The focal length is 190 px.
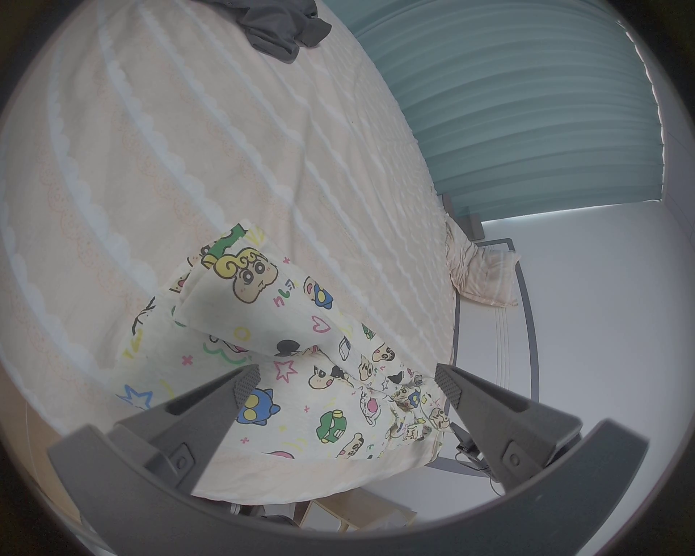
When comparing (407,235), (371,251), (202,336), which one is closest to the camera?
(202,336)

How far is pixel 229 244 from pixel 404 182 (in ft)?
1.862

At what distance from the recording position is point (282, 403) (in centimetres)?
14.8

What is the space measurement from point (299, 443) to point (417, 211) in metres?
0.674

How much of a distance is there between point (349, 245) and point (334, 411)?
0.746ft

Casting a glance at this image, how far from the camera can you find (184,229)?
117 mm

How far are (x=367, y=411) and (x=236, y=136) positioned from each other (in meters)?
0.386

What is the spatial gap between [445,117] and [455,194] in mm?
663

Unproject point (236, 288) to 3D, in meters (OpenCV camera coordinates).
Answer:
(-0.075, 0.007, 0.116)

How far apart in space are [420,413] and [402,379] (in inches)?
4.73

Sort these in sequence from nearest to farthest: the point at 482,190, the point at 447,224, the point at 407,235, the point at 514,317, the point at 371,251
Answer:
the point at 371,251, the point at 407,235, the point at 514,317, the point at 447,224, the point at 482,190

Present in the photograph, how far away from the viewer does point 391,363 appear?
312 millimetres

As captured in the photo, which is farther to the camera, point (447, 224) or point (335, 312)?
point (447, 224)

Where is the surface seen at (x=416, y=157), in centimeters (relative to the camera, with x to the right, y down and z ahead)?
(35.0, -60.1, 80.3)

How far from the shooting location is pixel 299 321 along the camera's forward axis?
15.9cm

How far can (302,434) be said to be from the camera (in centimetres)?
15.7

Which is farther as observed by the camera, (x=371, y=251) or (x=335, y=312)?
(x=371, y=251)

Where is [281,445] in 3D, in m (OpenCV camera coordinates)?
(-0.064, 0.164, 0.139)

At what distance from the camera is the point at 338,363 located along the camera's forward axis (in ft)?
0.640

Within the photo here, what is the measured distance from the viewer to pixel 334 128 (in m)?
0.282

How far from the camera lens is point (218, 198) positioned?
14.0 cm

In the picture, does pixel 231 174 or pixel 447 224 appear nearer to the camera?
pixel 231 174

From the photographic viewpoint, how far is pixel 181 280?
11.0 centimetres
